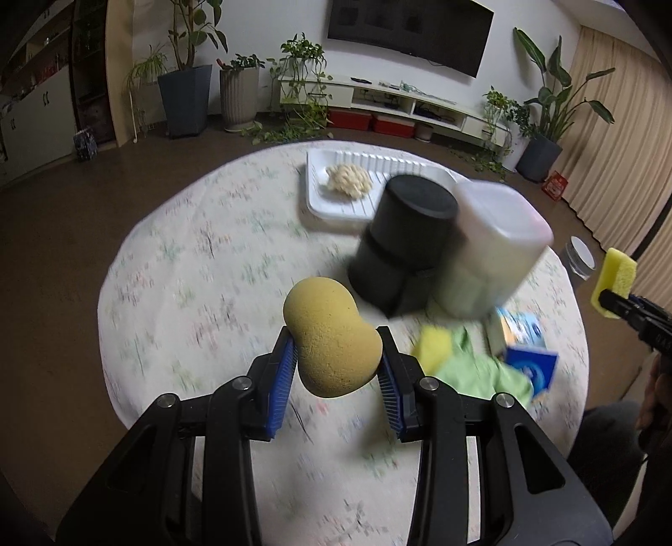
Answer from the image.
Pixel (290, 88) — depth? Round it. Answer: 141 cm.
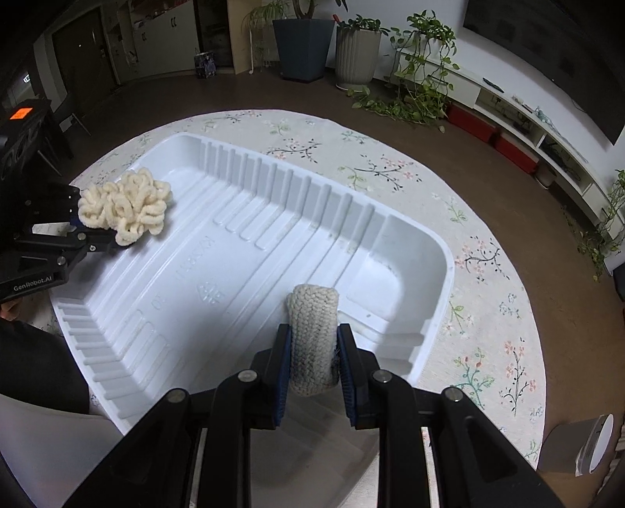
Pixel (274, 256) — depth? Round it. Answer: 16 cm.
